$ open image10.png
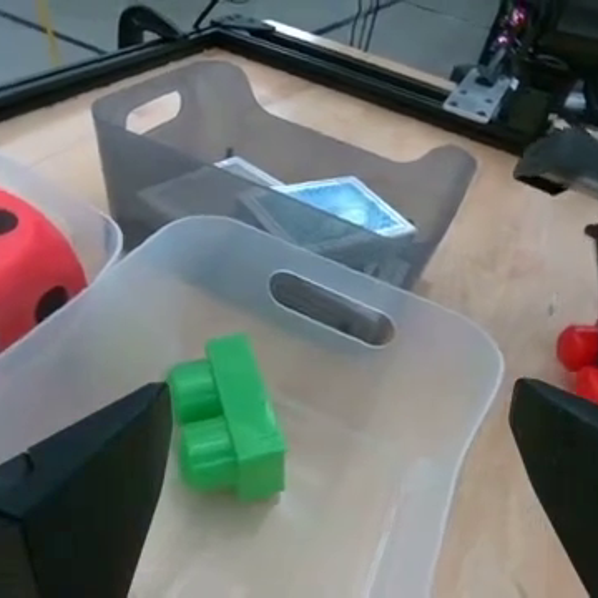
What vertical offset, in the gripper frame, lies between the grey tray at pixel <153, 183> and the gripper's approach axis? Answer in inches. up 0.8 inches
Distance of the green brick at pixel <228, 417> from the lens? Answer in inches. 8.2 inches
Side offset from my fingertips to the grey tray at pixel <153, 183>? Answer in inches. left 3.2 inches
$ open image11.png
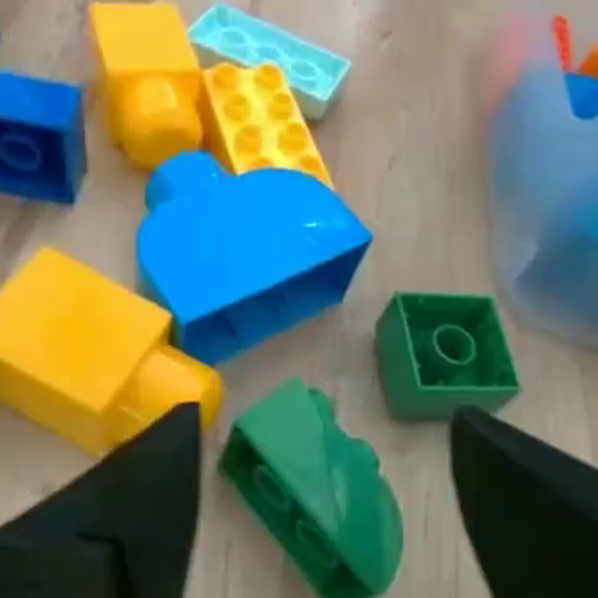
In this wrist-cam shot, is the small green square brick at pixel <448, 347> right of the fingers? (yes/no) yes
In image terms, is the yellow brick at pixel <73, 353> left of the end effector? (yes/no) yes
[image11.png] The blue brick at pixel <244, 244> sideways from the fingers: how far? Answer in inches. left 0.7 inches
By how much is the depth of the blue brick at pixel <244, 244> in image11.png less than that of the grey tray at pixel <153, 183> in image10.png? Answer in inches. 4.9 inches
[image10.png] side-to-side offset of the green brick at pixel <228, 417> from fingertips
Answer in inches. left 1.3 inches
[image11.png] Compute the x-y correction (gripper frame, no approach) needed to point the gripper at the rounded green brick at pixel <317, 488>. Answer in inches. left 0.1 inches, then down 0.8 inches
